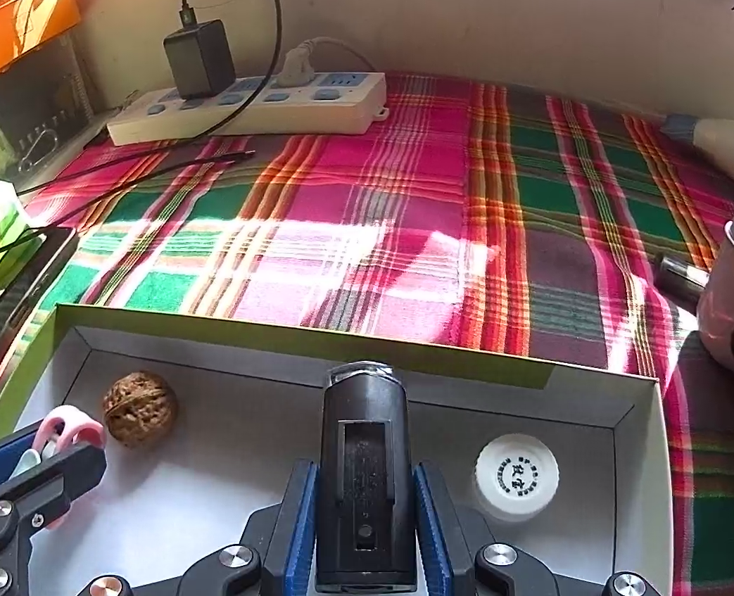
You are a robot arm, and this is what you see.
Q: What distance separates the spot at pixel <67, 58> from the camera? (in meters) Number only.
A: 0.358
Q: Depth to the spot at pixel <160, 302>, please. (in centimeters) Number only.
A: 19.8
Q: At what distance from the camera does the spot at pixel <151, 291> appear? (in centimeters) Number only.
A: 20.4
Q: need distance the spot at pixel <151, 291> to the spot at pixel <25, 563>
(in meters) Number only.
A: 0.151
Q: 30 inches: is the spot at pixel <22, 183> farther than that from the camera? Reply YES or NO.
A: NO
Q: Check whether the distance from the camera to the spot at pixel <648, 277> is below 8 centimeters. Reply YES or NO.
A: NO
